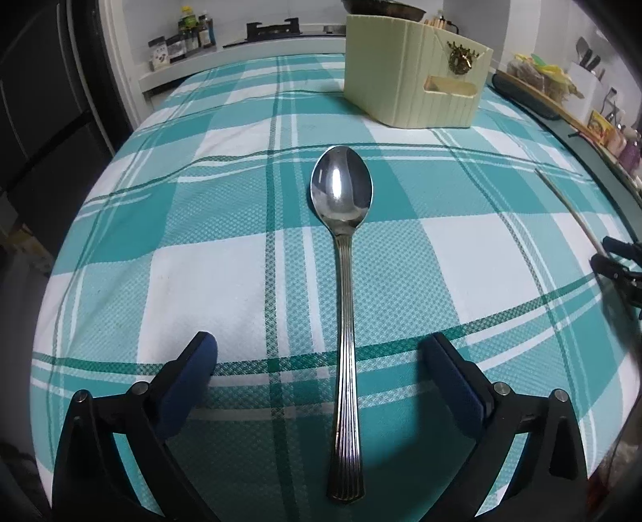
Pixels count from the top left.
I'd like to know how much farther pixel x=385, y=218 is than pixel x=166, y=327 from where the camera is. Roughly is fine. Spell it out.
forty-one millimetres

what is distance between pixel x=200, y=118 and the spoon at x=341, y=188
Roughly is fine. Spell it out.
two hundred fifty-one millimetres

the depth at pixel x=202, y=99? Roughly is fine. Spell it out.
three hundred sixteen millimetres

Estimate the distance from the camera to the spoon at x=341, y=188. Roughly is fine. Spell it out.
one hundred fifty-five millimetres

Pixel x=480, y=262 — depth? Roughly is fine. Spell it out.
one hundred thirty-four millimetres

Give me the range from the camera to pixel x=461, y=319. Roughly is fine. Spell it out.
one hundred fourteen millimetres

Checking: how far is pixel x=200, y=118 from my camera right now? Roughly is fine. Spell it out.
two hundred sixty-one millimetres

